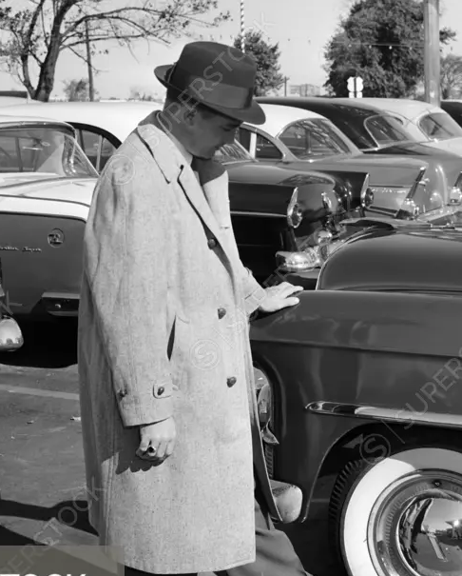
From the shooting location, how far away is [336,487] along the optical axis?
3.55 meters

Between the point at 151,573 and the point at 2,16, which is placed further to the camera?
the point at 2,16

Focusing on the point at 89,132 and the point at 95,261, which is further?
the point at 89,132

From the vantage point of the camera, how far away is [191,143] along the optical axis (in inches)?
123

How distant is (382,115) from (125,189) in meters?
11.9

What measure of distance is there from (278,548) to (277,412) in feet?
1.38

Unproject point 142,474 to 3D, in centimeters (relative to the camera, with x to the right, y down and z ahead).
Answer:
(-24, 51, 307)

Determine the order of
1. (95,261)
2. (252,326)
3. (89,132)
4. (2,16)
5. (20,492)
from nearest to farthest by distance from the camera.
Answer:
(95,261) → (252,326) → (20,492) → (89,132) → (2,16)

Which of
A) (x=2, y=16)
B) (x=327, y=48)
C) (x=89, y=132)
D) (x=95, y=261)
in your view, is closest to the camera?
(x=95, y=261)

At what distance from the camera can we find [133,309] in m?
2.95

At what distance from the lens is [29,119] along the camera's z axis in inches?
345

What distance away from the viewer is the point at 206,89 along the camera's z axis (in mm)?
3030

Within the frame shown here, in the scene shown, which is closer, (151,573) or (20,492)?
(151,573)

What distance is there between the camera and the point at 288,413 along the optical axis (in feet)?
11.6

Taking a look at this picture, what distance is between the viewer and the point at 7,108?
9511mm

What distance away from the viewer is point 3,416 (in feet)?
20.7

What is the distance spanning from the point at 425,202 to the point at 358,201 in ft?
3.23

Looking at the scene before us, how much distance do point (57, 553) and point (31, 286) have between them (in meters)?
3.49

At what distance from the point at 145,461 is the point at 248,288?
768 millimetres

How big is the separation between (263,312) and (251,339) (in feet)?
0.31

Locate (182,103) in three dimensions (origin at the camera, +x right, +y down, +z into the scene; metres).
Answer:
(-0.14, -0.51, 3.09)

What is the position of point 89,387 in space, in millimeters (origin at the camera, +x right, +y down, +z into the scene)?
(-401, 283, 3167)

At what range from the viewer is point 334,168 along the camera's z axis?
9.74 m
